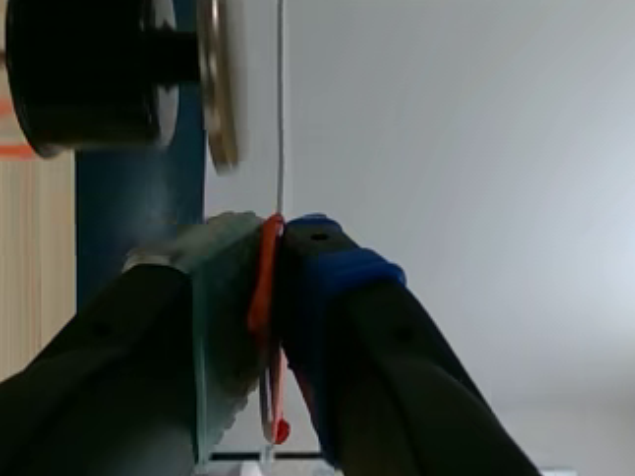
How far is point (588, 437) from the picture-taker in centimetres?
252.0

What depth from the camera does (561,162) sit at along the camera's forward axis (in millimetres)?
1466

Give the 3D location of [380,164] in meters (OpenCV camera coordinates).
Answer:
(0.123, -0.143, 1.487)

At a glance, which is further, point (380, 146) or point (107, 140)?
point (380, 146)

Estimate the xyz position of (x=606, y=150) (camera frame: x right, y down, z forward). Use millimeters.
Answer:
(547, -166, 1432)

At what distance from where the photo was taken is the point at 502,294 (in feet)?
6.220

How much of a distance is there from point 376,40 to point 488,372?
1.364 metres

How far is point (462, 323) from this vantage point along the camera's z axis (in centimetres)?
203.7

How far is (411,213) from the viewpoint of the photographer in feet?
5.323

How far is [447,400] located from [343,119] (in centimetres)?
131.9

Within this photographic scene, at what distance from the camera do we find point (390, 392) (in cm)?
8.1

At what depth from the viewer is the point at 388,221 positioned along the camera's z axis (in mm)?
1647

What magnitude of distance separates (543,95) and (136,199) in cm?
91.0

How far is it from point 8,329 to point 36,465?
40.2 cm

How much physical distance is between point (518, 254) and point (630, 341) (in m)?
0.604

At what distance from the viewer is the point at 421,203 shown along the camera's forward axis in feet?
5.228

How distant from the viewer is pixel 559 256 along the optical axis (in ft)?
5.728

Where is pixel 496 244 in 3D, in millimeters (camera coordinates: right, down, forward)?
(401, 15, 1712)

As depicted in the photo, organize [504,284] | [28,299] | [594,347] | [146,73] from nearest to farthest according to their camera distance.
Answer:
[146,73] < [28,299] < [504,284] < [594,347]

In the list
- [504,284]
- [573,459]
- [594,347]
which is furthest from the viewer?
[573,459]

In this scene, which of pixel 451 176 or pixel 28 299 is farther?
pixel 451 176

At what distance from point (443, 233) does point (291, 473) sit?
1.219 m

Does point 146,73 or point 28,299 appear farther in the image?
point 28,299
